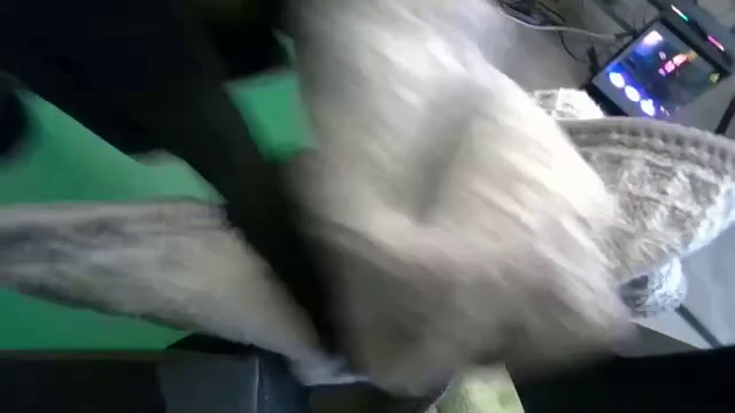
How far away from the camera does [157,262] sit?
0.053m

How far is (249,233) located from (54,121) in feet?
1.302

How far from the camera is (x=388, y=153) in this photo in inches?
2.56

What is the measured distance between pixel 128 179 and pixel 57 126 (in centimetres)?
8.1

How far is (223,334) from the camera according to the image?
57 mm

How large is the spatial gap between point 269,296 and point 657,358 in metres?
0.059

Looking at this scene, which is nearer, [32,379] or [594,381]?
[32,379]

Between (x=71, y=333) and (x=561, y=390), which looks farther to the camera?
(x=71, y=333)

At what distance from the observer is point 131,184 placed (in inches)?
13.27

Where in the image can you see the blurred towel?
[461,207]

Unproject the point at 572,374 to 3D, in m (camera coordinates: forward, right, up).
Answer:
(0.067, 0.037, -0.030)

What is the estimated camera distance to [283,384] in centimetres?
6.8

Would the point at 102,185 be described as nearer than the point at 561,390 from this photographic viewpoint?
No

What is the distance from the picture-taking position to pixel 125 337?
0.279 m

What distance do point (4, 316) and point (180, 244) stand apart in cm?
31.6

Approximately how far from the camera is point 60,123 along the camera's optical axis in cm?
34.0

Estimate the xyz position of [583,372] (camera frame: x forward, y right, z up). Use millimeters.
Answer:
(64, 37, -29)

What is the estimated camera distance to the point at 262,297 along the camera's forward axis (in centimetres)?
6.0
